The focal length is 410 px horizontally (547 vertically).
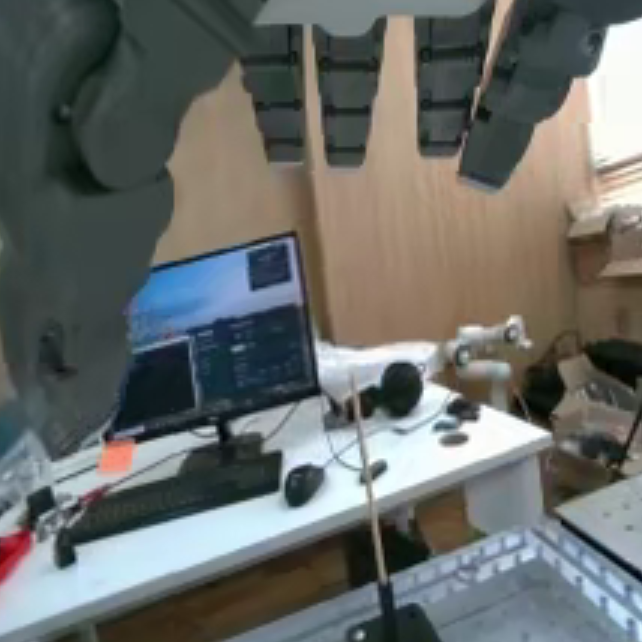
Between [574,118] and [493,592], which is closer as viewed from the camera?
[493,592]

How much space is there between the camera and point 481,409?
967mm

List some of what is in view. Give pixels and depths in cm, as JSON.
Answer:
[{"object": "monitor", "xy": [223, 340], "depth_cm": 104.3}]

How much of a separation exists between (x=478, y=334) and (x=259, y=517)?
7.379 ft

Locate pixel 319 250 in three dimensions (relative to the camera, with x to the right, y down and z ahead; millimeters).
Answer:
(-10, -347, 2684)

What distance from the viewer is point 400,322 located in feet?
9.00

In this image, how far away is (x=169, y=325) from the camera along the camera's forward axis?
1.04 metres

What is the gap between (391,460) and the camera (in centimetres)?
83.8

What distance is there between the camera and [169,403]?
3.368 feet

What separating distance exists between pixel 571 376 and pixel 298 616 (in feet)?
8.30

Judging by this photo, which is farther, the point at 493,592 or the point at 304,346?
the point at 304,346

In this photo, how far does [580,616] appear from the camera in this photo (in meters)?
0.33

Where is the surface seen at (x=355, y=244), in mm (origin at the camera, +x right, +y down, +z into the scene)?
(222, -372, 2649)

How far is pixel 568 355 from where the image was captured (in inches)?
120.77

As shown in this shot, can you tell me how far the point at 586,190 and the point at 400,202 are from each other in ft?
5.18

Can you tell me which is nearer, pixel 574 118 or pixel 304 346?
pixel 304 346

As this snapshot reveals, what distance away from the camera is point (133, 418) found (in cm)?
102.1

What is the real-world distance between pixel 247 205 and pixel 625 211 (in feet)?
8.50
